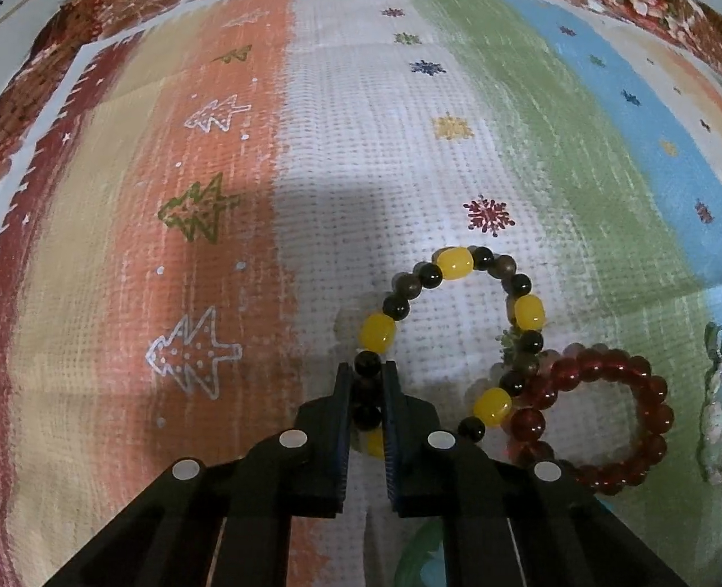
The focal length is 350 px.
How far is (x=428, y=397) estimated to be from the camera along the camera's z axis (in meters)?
0.116

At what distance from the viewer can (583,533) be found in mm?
42

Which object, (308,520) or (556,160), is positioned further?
(556,160)

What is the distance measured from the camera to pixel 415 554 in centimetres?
9.2

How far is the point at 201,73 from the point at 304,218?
17.0 cm

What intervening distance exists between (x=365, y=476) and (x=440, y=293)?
0.240 ft

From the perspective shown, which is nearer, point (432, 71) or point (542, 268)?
point (542, 268)

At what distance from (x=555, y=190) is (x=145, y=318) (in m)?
0.204

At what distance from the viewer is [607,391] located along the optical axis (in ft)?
0.368

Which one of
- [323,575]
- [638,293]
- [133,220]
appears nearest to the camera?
[323,575]

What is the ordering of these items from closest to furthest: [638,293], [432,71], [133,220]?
1. [638,293]
2. [133,220]
3. [432,71]

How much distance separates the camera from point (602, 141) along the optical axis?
16.8 cm

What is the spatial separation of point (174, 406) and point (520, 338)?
13.6 centimetres

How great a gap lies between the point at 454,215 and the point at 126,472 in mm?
178

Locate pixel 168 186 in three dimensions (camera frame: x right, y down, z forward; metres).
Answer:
(-0.102, -0.056, 0.156)

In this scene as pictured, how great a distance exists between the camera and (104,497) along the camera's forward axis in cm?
9.6

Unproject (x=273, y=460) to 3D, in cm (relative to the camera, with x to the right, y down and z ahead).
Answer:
(-1.9, 3.5, 6.6)

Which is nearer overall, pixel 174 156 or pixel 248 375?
pixel 248 375

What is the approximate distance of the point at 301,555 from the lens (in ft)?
0.305

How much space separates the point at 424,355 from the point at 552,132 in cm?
15.7

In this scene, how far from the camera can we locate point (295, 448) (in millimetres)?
70

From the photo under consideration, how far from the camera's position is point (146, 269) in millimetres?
138

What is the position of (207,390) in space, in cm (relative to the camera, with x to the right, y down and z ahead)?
(-5.8, 3.6, 11.8)
